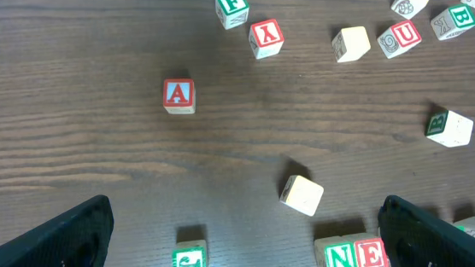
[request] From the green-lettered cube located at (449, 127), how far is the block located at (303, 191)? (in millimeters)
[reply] Approximately 182 millimeters
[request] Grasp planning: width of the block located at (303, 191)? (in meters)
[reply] Approximately 0.035 meters
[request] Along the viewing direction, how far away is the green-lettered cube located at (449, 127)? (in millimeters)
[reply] Approximately 303 millimeters
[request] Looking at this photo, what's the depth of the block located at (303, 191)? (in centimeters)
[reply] Approximately 27.3 centimeters
